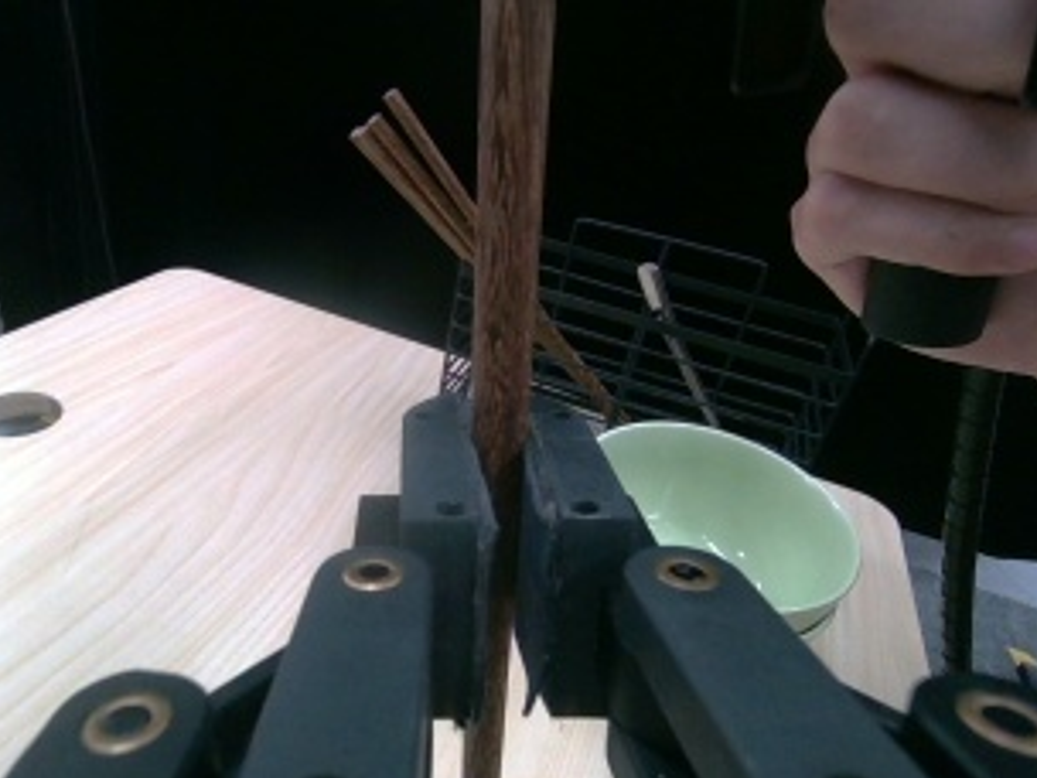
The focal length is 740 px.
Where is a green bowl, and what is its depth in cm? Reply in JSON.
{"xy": [724, 499], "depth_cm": 36.6}
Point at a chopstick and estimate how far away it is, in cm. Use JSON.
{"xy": [417, 172], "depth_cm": 35.4}
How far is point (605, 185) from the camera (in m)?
1.07
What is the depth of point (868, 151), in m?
0.16
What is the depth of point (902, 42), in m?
0.15
